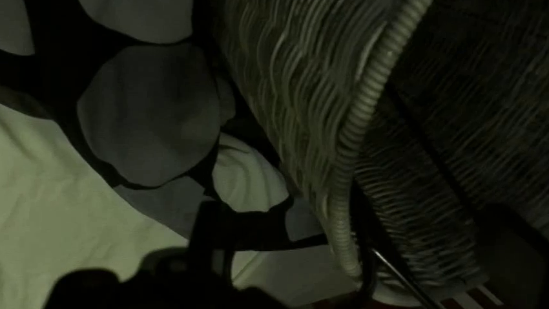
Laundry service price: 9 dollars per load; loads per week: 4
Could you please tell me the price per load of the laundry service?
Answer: 9 dollars per load
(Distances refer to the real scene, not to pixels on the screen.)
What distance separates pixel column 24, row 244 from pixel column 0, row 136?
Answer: 12.2 cm
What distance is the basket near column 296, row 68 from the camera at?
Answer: 22.3 cm
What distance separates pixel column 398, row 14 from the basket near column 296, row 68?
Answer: 6.7 cm
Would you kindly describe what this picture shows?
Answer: A dimly lit view shows a woven basket-like object tipped beside dark fabric with large pale round shapes and a plain light cloth, with dark gripper parts along the bottom edge.
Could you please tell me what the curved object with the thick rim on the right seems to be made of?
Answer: It seems to be made of woven wicker or a similar cane-like material.
